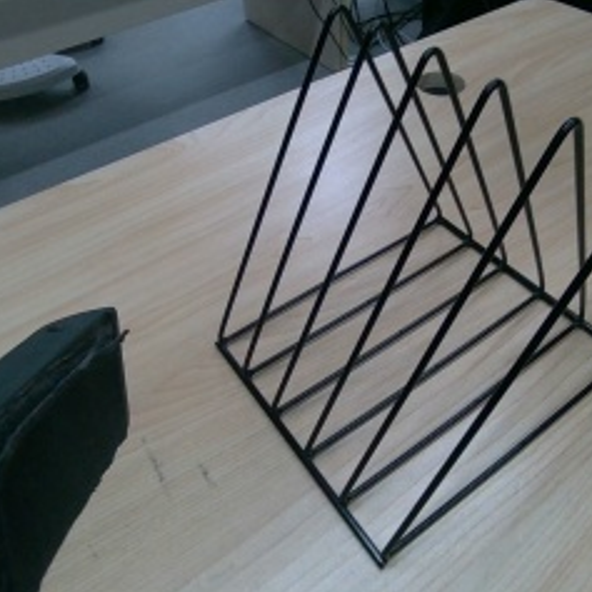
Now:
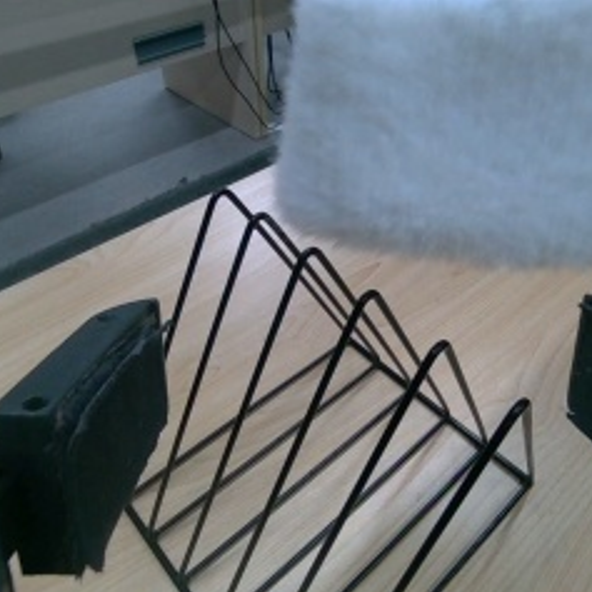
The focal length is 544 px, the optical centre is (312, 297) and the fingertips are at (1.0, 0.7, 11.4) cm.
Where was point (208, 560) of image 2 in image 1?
[297, 400]
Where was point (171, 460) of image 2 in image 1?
[263, 313]
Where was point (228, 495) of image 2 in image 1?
[316, 348]
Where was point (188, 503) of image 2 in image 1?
[278, 351]
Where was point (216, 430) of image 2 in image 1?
[304, 292]
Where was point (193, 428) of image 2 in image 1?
[283, 289]
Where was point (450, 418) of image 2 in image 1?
[544, 294]
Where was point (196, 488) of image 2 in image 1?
[285, 339]
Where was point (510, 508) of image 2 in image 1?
out of view
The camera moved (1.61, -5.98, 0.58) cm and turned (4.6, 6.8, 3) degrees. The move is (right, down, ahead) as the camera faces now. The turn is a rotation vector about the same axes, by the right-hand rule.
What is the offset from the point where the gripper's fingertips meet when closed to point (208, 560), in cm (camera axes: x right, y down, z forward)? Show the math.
Match in image 1: (297, 400)
Lens distortion: small
Without the rotation = (297, 400) rotated by (-4.6, -6.8, -3) degrees = (238, 450)
Disparity in y = 450 − 560 = -110 px
Pixels from centre = 450 − 297 = 153 px
Depth = (focal length × move down − pixels from centre × move ahead) / disparity = (544 × (-5.98) − 153 × 0.58) / (-110) = (-3253.12 − 88.74) / (-110) = -3341.86 / (-110) = 30.4 cm
Right of the camera = (x − centre x) × depth / focal length = (208 − 312) × 30.4 / 544 = -5.8 cm
Down from the camera = (y − centre y) × depth / focal length = (560 − 297) × 30.4 / 544 = 14.7 cm
Offset = (right, down, depth) − fingertips = (-5.8, 14.7, 30.4) − (1.0, 0.7, 11.4) = (-6.8, 14.0, 19.0) cm
Between the fingers? no
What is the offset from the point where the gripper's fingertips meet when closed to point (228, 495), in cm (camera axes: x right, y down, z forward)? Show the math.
Match in image 1: (316, 348)
Lens distortion: small
Without the rotation = (316, 348) rotated by (-4.6, -6.8, -3) degrees = (255, 394)
Disparity in y = 394 − 495 = -101 px
Pixels from centre = 394 − 297 = 97 px
Depth = (focal length × move down − pixels from centre × move ahead) / disparity = (544 × (-5.98) − 97 × 0.58) / (-101) = (-3253.12 − 56.26) / (-101) = -3309.38 / (-101) = 32.8 cm
Right of the camera = (x − centre x) × depth / focal length = (228 − 312) × 32.8 / 544 = -5.1 cm
Down from the camera = (y − centre y) × depth / focal length = (495 − 297) × 32.8 / 544 = 11.9 cm
Offset = (right, down, depth) − fingertips = (-5.1, 11.9, 32.8) − (1.0, 0.7, 11.4) = (-6.1, 11.2, 21.4) cm
Between the fingers? no
